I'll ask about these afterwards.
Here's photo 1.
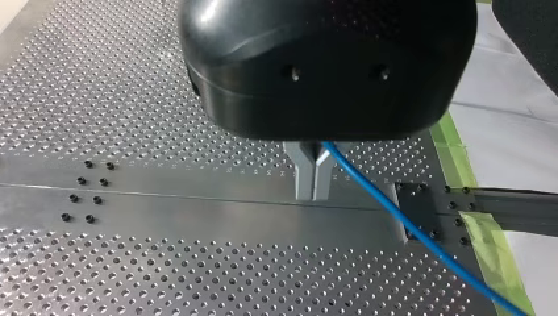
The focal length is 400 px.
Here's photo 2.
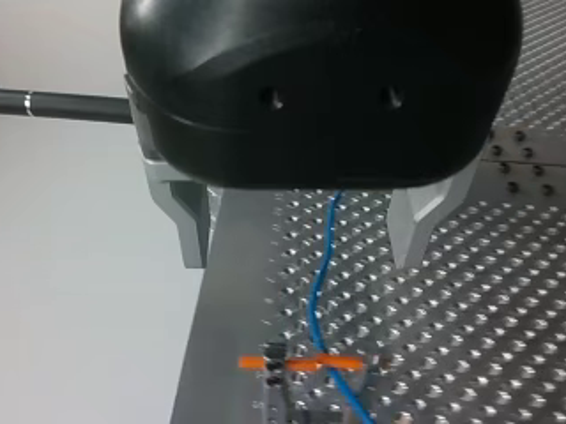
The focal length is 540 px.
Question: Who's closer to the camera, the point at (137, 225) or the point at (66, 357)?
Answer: the point at (66, 357)

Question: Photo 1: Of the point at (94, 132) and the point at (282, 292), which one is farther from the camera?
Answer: the point at (94, 132)

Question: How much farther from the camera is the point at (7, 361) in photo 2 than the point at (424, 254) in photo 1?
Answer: 52.6 cm

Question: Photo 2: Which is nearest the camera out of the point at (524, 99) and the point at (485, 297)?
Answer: the point at (485, 297)

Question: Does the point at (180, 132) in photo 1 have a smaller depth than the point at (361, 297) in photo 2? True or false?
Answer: false

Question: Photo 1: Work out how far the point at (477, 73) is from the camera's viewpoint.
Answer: ~84.0 cm

